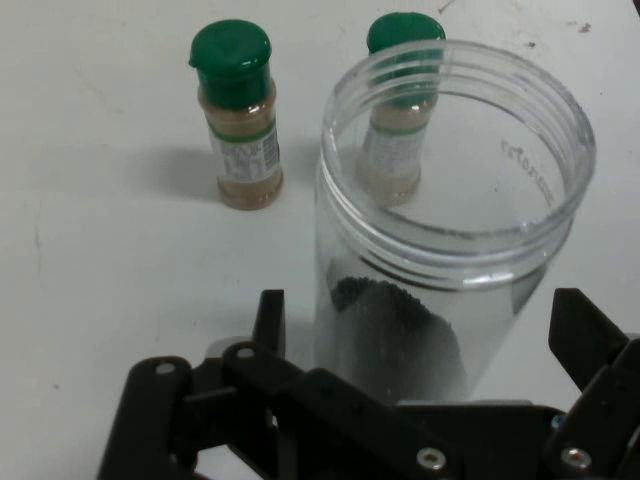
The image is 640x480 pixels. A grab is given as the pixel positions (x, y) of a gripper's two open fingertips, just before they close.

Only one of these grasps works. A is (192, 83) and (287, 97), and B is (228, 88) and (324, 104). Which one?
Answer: A

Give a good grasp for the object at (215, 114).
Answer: [[174, 102], [297, 88]]

